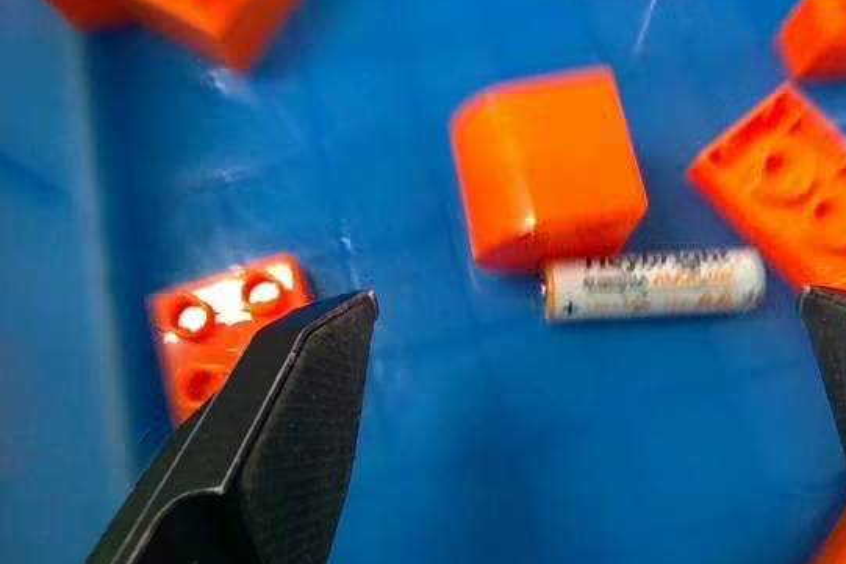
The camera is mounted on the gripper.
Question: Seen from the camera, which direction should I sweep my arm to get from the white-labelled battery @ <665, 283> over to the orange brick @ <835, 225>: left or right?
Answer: right

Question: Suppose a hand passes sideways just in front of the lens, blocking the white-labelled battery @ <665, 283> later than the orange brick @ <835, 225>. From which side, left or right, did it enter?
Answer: right

